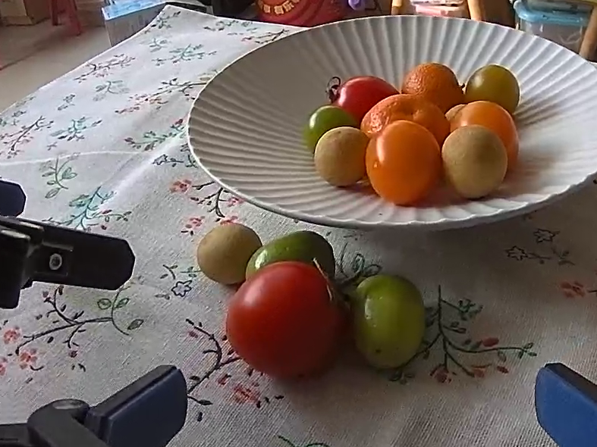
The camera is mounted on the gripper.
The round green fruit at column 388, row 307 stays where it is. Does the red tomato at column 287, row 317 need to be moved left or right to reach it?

right

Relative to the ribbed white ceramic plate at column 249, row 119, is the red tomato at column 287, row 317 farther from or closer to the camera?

closer

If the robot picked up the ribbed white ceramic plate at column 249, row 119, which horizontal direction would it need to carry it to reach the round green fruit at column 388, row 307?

right

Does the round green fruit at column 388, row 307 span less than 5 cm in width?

Yes

